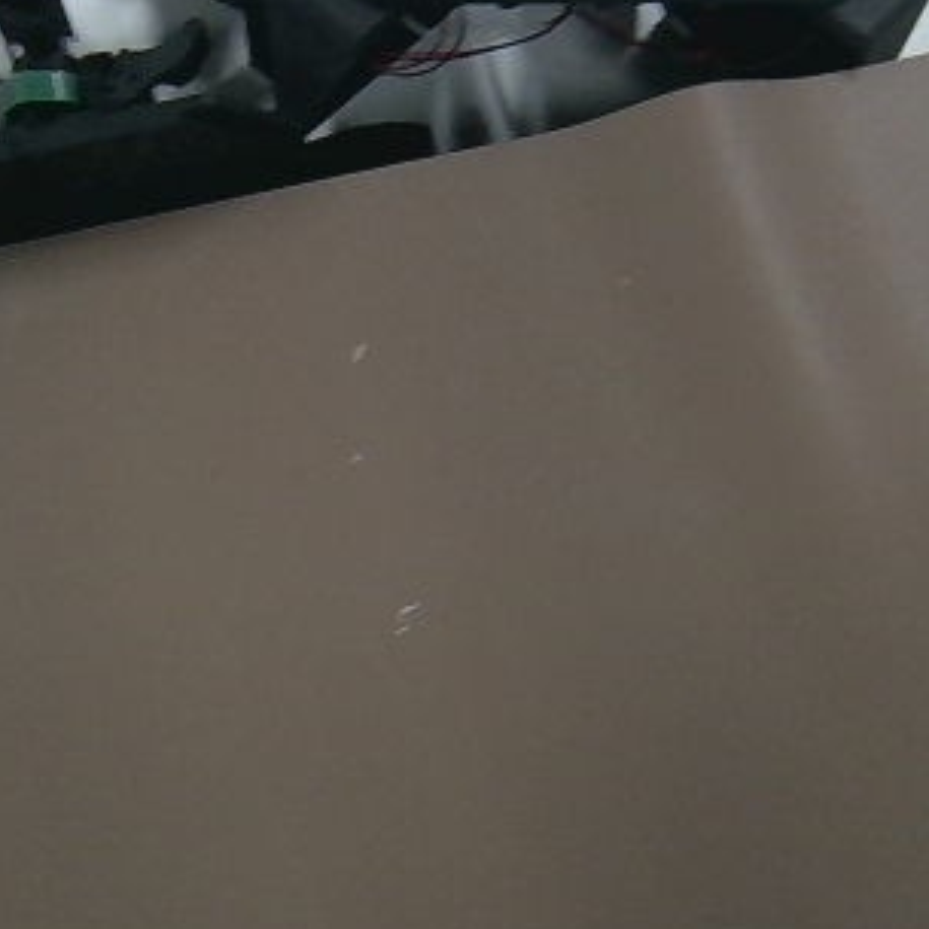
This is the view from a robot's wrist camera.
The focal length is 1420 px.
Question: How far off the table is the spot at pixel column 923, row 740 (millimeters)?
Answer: Its height is 0 mm.

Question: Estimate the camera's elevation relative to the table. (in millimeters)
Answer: The camera is at 507 mm.

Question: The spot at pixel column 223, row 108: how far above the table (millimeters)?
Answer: It's 40 mm up.

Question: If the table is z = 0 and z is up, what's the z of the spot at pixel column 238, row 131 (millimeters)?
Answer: It's 31 mm up.

